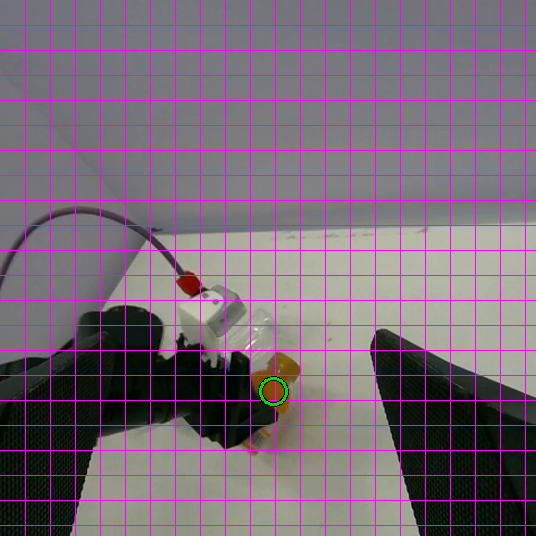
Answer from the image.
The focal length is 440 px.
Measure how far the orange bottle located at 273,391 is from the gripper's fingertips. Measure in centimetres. 38.8 centimeters
